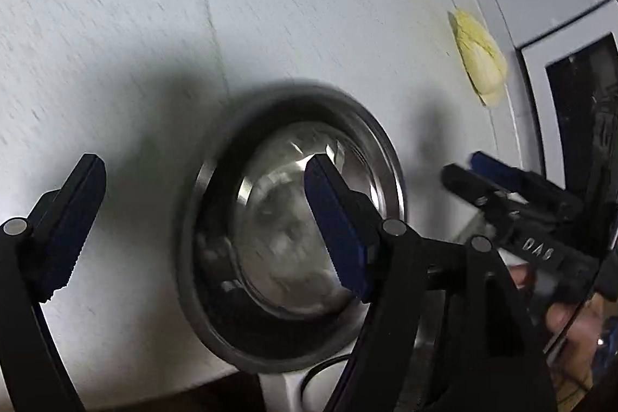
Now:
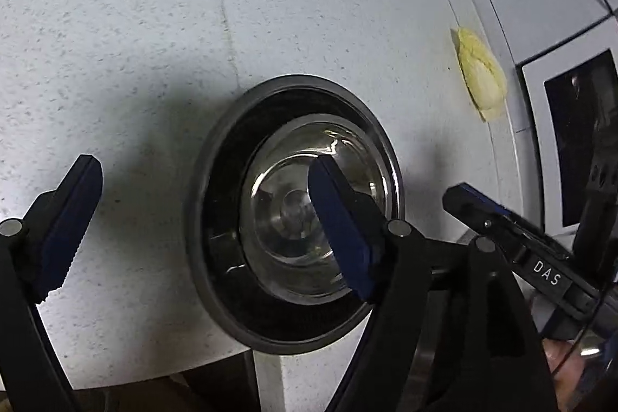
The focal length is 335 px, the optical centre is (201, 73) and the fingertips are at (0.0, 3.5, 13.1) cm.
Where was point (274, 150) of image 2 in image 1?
[266, 158]
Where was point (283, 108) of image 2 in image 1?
[274, 115]
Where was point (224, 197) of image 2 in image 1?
[215, 210]
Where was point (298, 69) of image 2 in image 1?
[289, 68]
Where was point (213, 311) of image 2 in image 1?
[200, 330]
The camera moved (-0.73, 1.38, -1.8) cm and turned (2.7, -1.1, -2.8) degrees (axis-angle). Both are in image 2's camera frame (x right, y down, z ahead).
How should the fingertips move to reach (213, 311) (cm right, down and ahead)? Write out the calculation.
In image 1: (200, 330)
Lens distortion: too large to triangulate
Estimated depth ≈ 13.8 cm
Right of the camera ≈ 0.6 cm
Down from the camera ≈ 12.0 cm
From the fingertips = (right, down, depth) - fingertips = (0.6, 12.0, 13.8) - (0.0, 3.5, 13.1) = (0.6, 8.5, 0.7) cm
Would closing now pinch that exact spot? no
